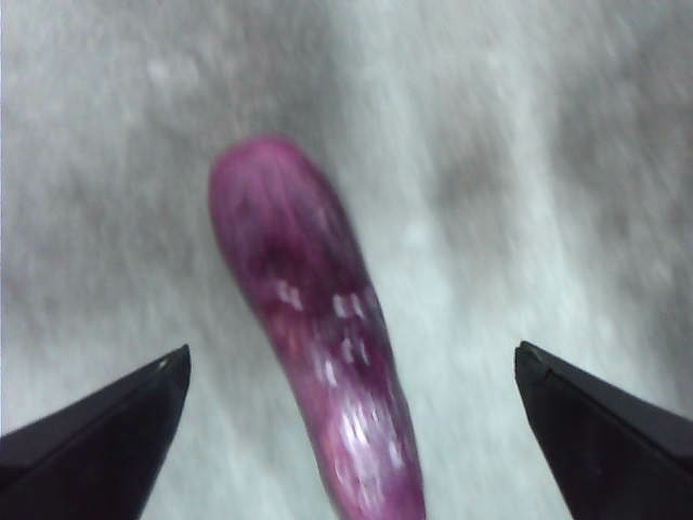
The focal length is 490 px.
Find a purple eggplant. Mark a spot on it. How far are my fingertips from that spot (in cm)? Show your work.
Where the fingertips would meet: pixel (354, 360), depth ≈ 13.3 cm
Purple eggplant: pixel (287, 243), depth ≈ 13.8 cm
Ahead = object depth − fingertip depth = 13.8 − 13.3 = 0.5 cm
Right of the fingertips ≈ -1.9 cm
Down from the fingertips ≈ -3.2 cm
Distance = √(ahead² + right² + down²) = √(0.5² + (-1.9)² + (-3.2)²) = 3.8 cm
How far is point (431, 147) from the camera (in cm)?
18.7
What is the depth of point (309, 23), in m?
0.178
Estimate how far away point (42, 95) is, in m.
0.160
